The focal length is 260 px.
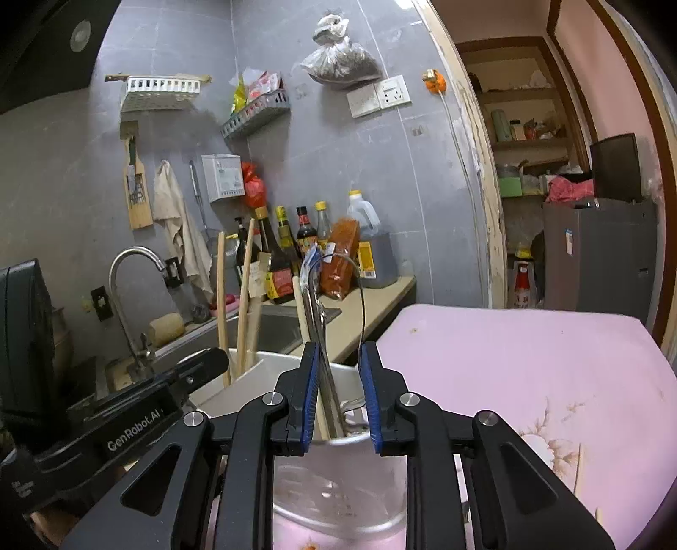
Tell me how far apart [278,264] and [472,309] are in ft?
1.611

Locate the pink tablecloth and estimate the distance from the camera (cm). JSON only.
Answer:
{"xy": [508, 381], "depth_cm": 23.3}

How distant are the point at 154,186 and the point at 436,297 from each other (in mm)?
872

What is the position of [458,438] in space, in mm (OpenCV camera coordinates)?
(37, 46, 61)

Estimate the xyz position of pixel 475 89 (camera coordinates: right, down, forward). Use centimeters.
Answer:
(99.3, -137.4, 126.6)

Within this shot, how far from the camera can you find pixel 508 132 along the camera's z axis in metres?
1.268

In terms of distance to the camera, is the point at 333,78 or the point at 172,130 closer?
the point at 333,78

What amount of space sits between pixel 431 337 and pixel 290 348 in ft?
0.780

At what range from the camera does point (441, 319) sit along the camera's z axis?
16.08 inches

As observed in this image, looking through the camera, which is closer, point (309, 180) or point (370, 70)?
point (370, 70)

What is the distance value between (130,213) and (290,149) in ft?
1.767

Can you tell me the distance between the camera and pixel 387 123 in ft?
1.912

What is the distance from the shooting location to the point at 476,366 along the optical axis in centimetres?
27.8

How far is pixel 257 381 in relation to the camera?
18.3cm

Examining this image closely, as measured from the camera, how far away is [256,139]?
0.833 meters

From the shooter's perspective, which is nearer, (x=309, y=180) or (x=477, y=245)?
(x=477, y=245)

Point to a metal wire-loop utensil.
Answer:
[315, 296]

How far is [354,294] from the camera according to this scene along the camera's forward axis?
2.147 ft

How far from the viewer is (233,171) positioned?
2.441ft
